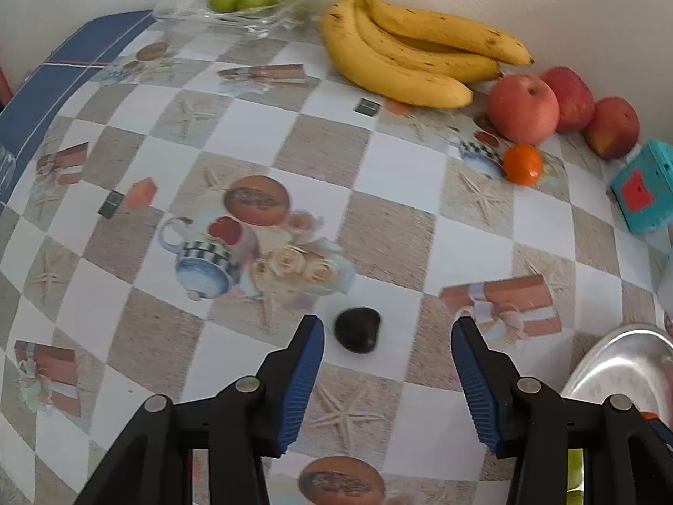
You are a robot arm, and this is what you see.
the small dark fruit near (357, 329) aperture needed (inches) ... 1.1
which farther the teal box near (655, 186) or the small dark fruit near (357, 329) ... teal box
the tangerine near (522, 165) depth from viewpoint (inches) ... 9.8
